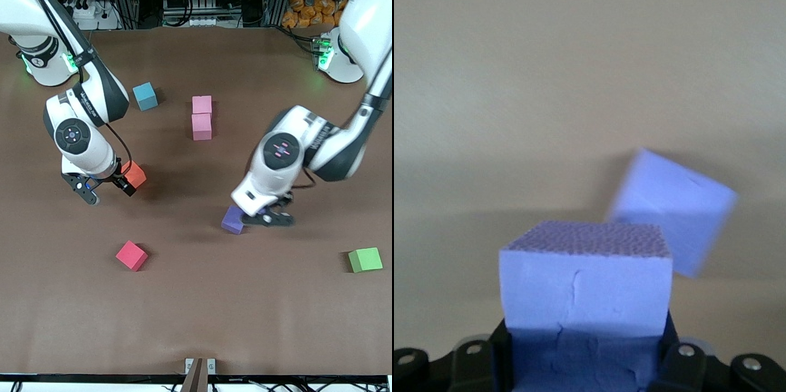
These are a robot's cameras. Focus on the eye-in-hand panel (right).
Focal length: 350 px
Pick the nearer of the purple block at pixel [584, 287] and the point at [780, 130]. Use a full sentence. Weighing the purple block at pixel [584, 287] against the point at [780, 130] for camera distance, the nearer is the purple block at pixel [584, 287].
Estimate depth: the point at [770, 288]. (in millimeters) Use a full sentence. Measured from the camera, the point at [770, 288] is 267 mm away.
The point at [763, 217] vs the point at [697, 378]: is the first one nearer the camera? no
